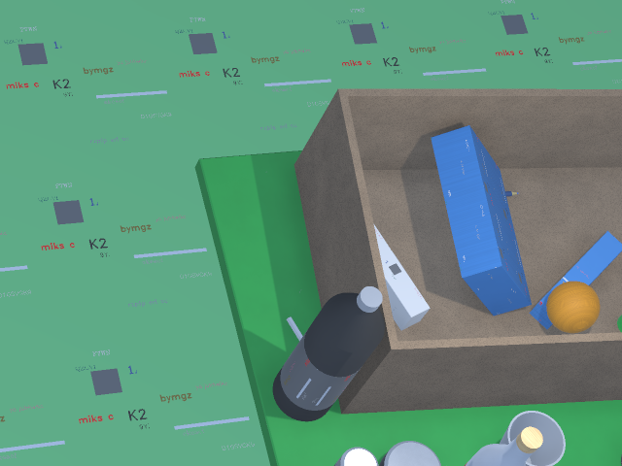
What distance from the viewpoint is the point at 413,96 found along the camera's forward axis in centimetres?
303.3

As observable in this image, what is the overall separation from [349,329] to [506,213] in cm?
49.2

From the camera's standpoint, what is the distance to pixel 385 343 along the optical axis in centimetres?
284.9

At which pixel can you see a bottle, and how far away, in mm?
(329, 354), 2817 mm

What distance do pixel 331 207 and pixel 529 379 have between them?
1.207 ft

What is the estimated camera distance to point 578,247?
326.2cm

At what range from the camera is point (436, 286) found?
124.21 inches

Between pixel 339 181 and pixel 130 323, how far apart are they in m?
1.001

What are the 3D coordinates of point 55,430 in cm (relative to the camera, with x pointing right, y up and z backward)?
(-44.7, -34.6, -376.3)

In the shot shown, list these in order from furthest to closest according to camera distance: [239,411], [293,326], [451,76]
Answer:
[451,76] → [239,411] → [293,326]

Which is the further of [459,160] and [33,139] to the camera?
[33,139]

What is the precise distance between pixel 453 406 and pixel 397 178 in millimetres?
374

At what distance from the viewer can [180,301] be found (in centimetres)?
395.3

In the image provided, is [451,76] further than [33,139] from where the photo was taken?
Yes

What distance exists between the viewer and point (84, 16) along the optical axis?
4183 mm

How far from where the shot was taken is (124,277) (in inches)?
155.25

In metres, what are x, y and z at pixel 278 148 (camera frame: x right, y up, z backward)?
(-0.063, 0.165, -4.172)

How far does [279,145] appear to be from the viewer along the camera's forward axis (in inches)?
164.39
